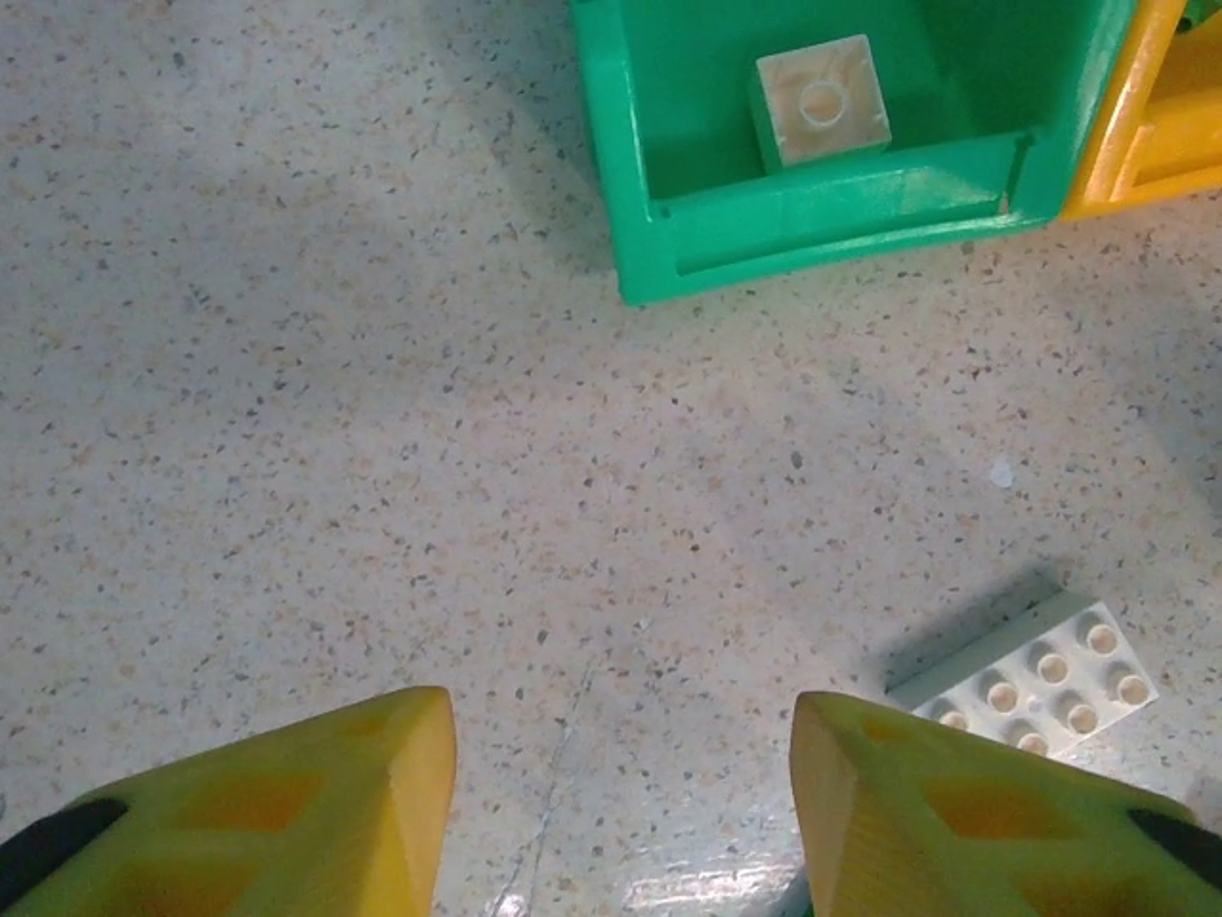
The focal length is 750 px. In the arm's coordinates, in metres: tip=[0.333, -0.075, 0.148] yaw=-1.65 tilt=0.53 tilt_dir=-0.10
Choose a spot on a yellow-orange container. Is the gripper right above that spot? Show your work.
Yellow-orange container: pixel (1156, 142)
Going straight down, the gripper lands at: (618, 595)
Error right in the picture ≈ 0.137 m
Error up in the picture ≈ 0.119 m
Picture right, in the arm's axes = (cos(yaw), sin(yaw)) = (cos(-1.65), sin(-1.65)) = (-0.079, -0.997)
Picture up, in the arm's axes = (-sin(yaw), cos(yaw)) = (0.997, -0.079)
Move = error right · picture right + error up · picture up = 0.137 · (-0.079, -0.997) + 0.119 · (0.997, -0.079) = (0.108, -0.146) m
Goal = tip + move = (0.333, -0.075) + (0.108, -0.146) = (0.441, -0.221) m
Length of the move = √(0.108² + (-0.146)²) = 0.182 m
Lined up (within 0.02 m)? 0.182 ≥ 0.02, so no
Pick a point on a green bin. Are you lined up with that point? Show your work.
Green bin: pixel (995, 85)
Going straight down, the gripper lands at: (618, 595)
Error right in the picture ≈ 0.103 m
Error up in the picture ≈ 0.142 m
Picture right, in the arm's axes = (cos(yaw), sin(yaw)) = (cos(-1.65), sin(-1.65)) = (-0.079, -0.997)
Picture up, in the arm's axes = (-sin(yaw), cos(yaw)) = (0.997, -0.079)
Move = error right · picture right + error up · picture up = 0.103 · (-0.079, -0.997) + 0.142 · (0.997, -0.079) = (0.133, -0.114) m
Goal = tip + move = (0.333, -0.075) + (0.133, -0.114) = (0.466, -0.189) m
Length of the move = √(0.133² + (-0.114)²) = 0.175 m
Lined up (within 0.02 m)? 0.175 ≥ 0.02, so no
